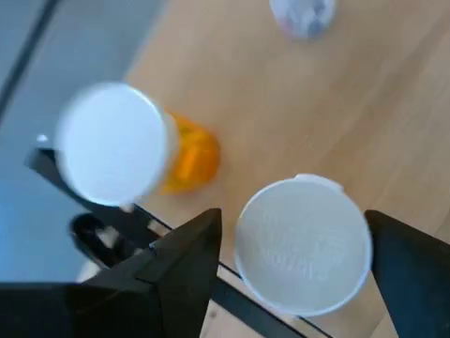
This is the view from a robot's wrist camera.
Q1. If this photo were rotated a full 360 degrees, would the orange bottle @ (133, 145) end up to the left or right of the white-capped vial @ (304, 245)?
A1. left

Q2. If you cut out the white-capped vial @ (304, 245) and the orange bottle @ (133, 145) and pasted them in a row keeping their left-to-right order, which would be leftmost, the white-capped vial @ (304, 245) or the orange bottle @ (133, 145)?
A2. the orange bottle

